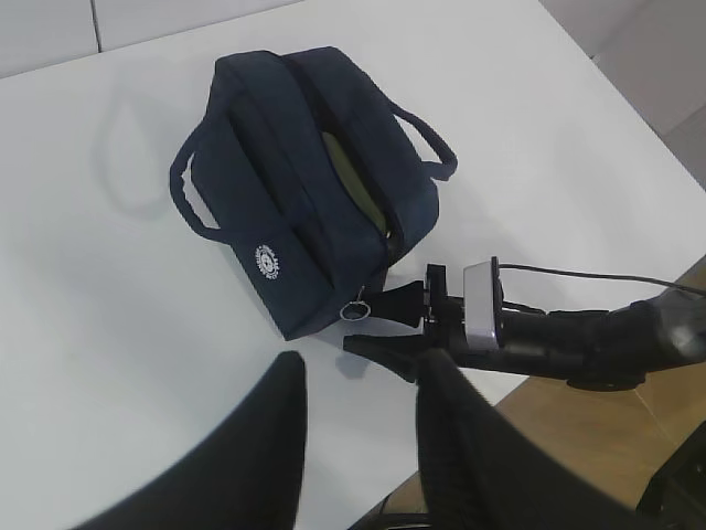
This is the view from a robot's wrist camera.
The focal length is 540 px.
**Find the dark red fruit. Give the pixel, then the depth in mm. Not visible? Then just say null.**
null

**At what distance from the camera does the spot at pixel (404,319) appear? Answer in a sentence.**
It's about 498 mm away.

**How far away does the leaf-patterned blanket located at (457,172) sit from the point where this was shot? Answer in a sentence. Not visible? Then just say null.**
null

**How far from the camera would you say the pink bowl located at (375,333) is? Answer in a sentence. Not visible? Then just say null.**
null

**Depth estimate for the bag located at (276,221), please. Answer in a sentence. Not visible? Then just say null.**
I'd say 466 mm.

